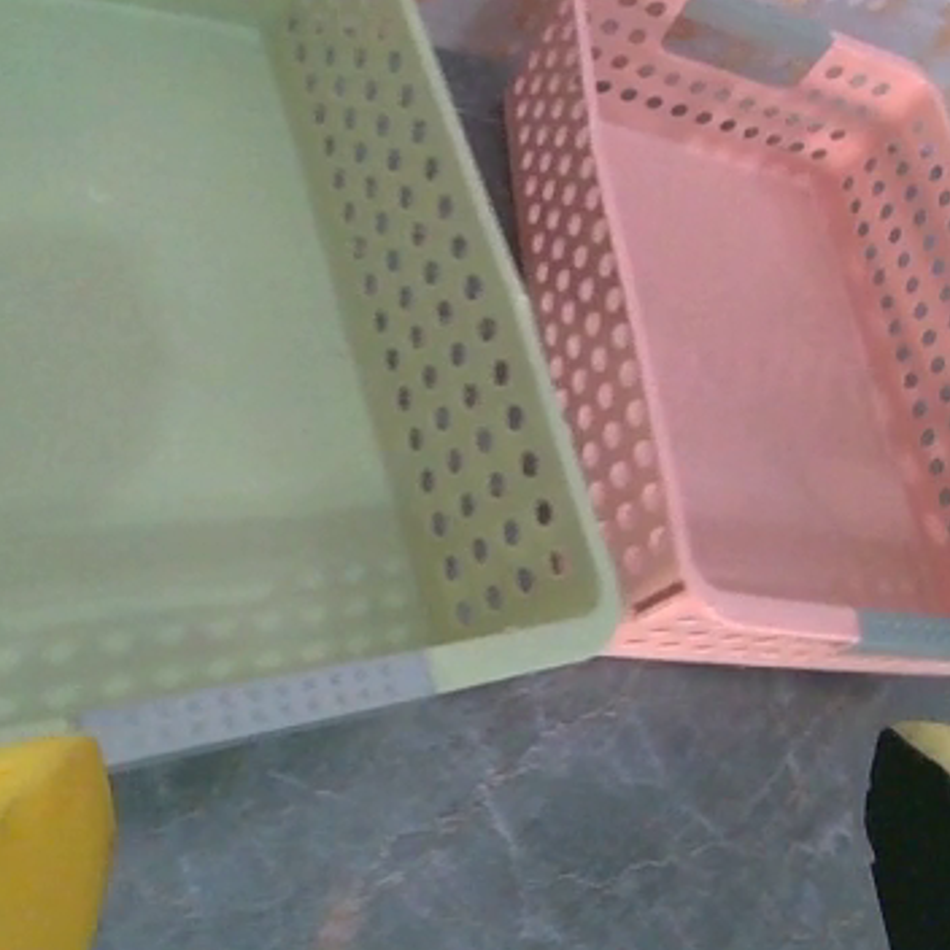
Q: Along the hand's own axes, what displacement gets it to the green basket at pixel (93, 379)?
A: left 0.119 meters, then down 0.065 meters, then forward 0.218 meters
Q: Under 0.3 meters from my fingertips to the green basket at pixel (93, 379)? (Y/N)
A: Y
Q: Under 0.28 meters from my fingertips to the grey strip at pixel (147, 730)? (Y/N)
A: Y
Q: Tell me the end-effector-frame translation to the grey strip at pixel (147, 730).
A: left 0.065 meters, then down 0.076 meters, then forward 0.085 meters
